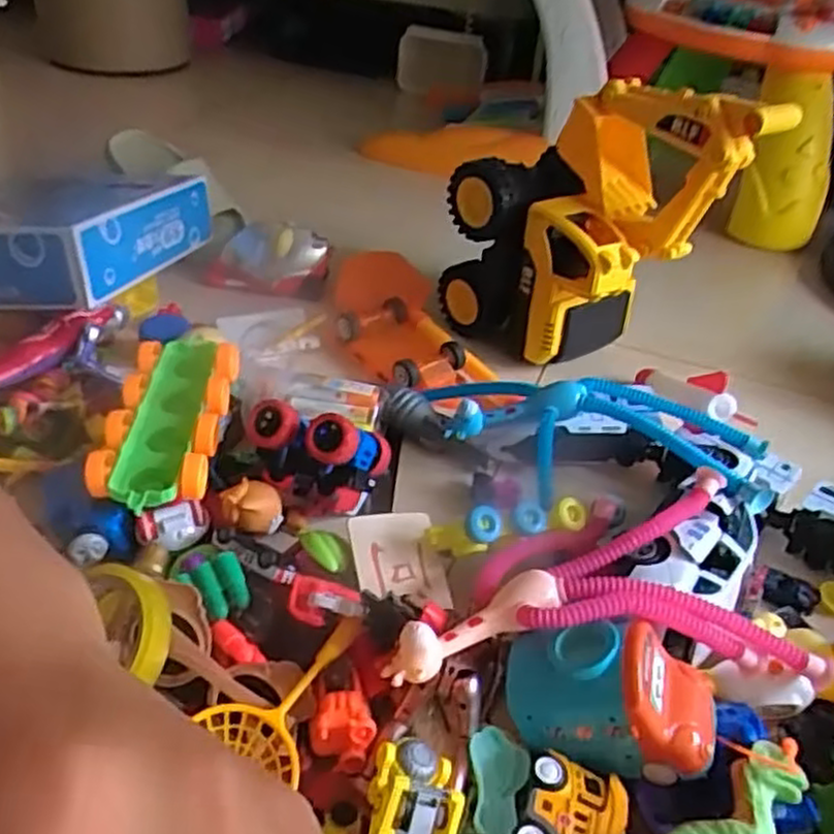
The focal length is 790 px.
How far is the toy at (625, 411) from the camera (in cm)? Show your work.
Endpoints: (419, 393), (769, 499)
Real size ≈ 31.8 cm
Apparent size = √((769 − 419)² + (499 − 393)²) = 366 px
Distance = focal length × real size / apparent size = 790 × 31.8 / 366 = 68.6 cm
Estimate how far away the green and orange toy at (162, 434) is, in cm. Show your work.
Endpoints: (206, 331), (132, 512)
Real size ≈ 15.7 cm
Apparent size = √((206 − 132)² + (512 − 331)²) = 196 px
Distance = focal length × real size / apparent size = 790 × 15.7 / 196 = 63.3 cm
